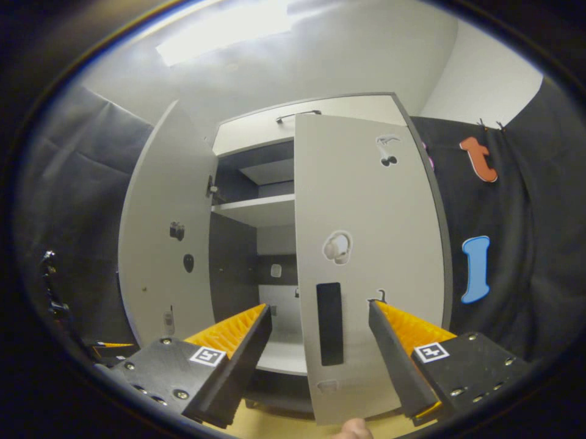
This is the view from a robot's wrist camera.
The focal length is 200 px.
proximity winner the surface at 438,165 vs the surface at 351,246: The surface at 351,246
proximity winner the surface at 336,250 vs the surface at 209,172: The surface at 336,250
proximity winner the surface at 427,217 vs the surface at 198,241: The surface at 427,217
